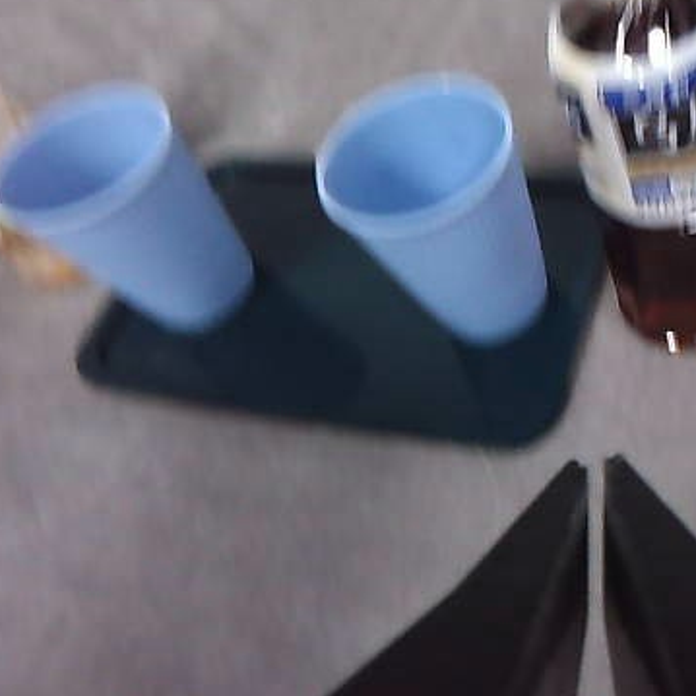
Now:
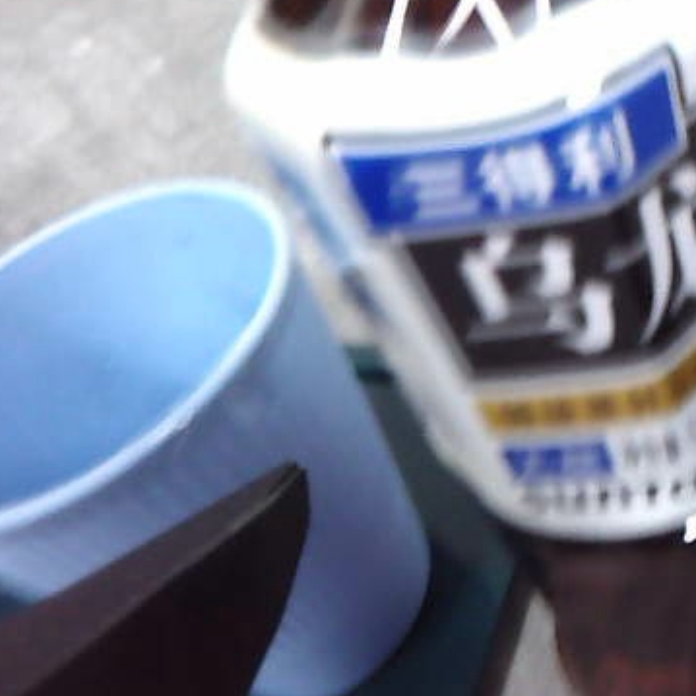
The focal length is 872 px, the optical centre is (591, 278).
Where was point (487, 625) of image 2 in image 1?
[586, 306]
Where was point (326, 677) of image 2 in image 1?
[515, 323]
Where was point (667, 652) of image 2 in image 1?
[683, 287]
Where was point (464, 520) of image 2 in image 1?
[566, 261]
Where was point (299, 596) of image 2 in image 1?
[512, 276]
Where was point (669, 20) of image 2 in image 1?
out of view
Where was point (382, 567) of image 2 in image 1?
[538, 273]
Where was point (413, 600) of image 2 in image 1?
[547, 296]
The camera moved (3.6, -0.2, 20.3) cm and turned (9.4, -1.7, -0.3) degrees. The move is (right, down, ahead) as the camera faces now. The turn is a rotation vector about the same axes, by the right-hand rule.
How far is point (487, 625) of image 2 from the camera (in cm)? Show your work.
In image 1: (586, 306)
Lens distortion: small
Without the rotation = (586, 306) rotated by (-9.4, 1.7, 0.3) degrees = (612, 451)
Disparity in y = 451 - 625 = -174 px
Pixels from centre = 451 - 278 = 173 px
Depth = (focal length * move down - pixels from centre * move ahead) / disparity = (872 * (-0.2) - 173 * 20.3) / (-174) = (-174.4 - 3511.9) / (-174) = -3686.3 / (-174) = 21.2 cm
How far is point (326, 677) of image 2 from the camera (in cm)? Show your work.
In image 1: (515, 323)
Lens distortion: small
Without the rotation = (515, 323) rotated by (-9.4, 1.7, 0.3) degrees = (539, 468)
Disparity in x = 539 - 326 = 213 px
Pixels from centre = 539 - 591 = -52 px
Depth = (focal length * move right - pixels from centre * move ahead) / disparity = (872 * 3.6 - (-52) * 20.3) / 213 = (3139.2 - (-1055.6)) / 213 = 4194.8 / 213 = 19.7 cm
